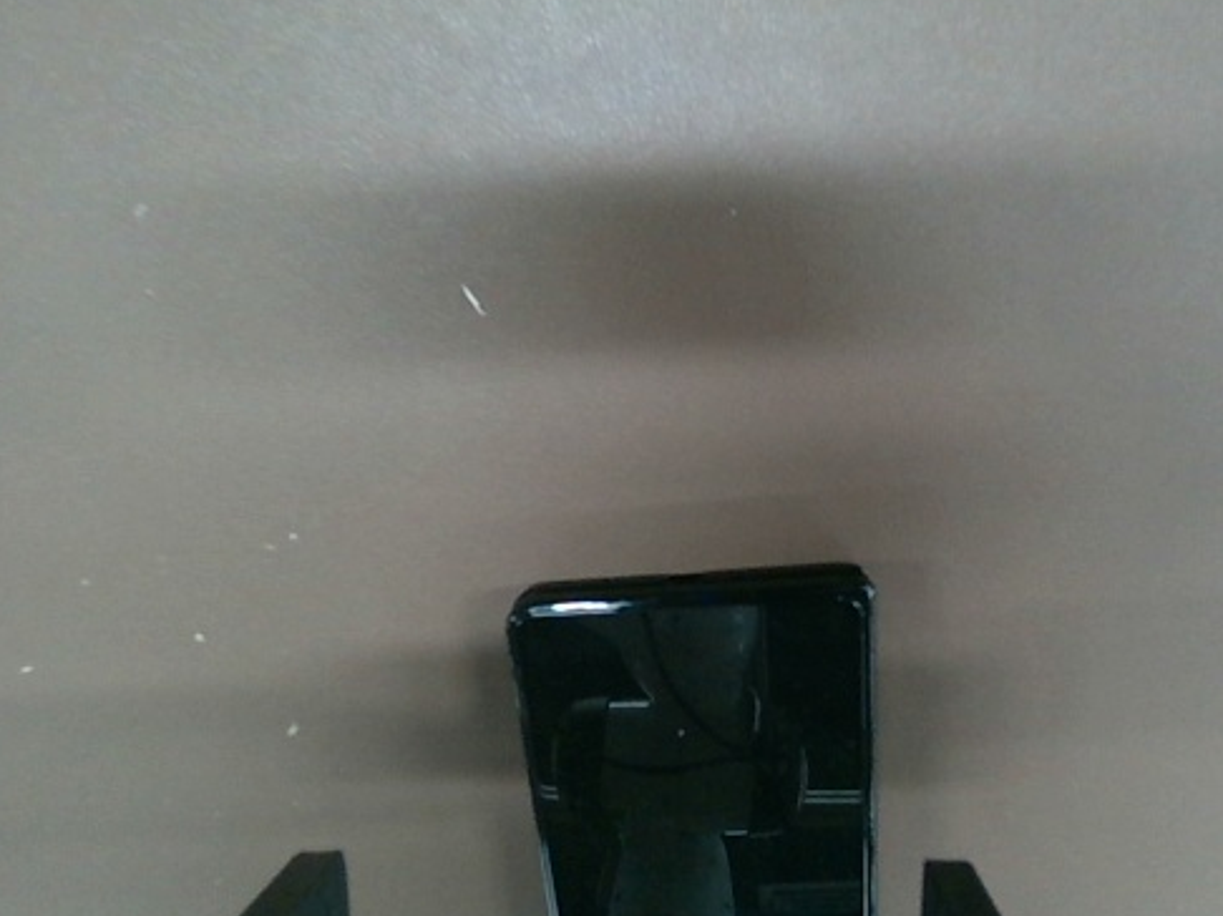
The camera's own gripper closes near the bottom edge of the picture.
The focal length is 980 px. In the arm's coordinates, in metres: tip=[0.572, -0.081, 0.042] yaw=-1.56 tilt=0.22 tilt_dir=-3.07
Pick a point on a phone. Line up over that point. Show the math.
Phone: at (703, 854)
Spot straight below the gripper: (650, 758)
Gap right in the picture ≈ 0.011 m
Gap up in the picture ≈ -0.023 m
Picture right, in the arm's axes = (cos(yaw), sin(yaw)) = (cos(-1.56), sin(-1.56)) = (0.011, -1.000)
Picture up, in the arm's axes = (-sin(yaw), cos(yaw)) = (1.000, 0.011)
Move = gap right · picture right + gap up · picture up = 0.011 · (0.011, -1.000) + (-0.023) · (1.000, 0.011) = (-0.023, -0.011) m
Goal = tip + move = (0.572, -0.081) + (-0.023, -0.011) = (0.549, -0.092) m
Length of the move = √((-0.023)² + (-0.011)²) = 0.025 m
Lined up before moving (within 0.02 m)? 0.025 ≥ 0.02, so no
